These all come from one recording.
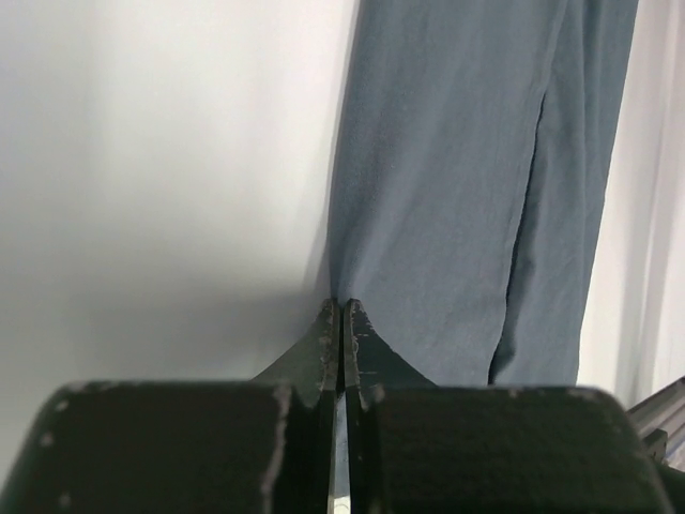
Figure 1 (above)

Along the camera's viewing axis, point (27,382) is 0.09 metres out.
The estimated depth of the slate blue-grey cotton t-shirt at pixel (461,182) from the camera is 0.19 metres.
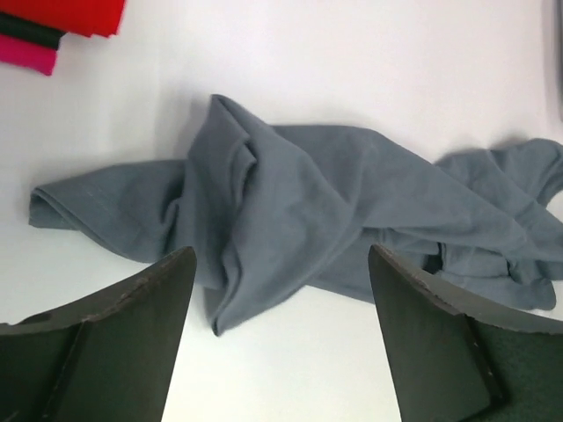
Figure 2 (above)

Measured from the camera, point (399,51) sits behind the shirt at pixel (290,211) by 0.11 metres.
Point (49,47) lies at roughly 0.18 metres from the camera.
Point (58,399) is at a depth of 0.06 metres.
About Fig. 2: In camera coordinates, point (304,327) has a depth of 0.29 metres.
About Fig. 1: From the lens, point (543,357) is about 0.25 metres away.
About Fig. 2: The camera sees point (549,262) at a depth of 0.46 metres.
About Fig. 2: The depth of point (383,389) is 0.34 metres.
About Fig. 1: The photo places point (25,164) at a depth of 0.09 metres.
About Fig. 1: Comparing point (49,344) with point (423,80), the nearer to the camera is point (49,344).
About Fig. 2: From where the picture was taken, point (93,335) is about 0.07 metres away.
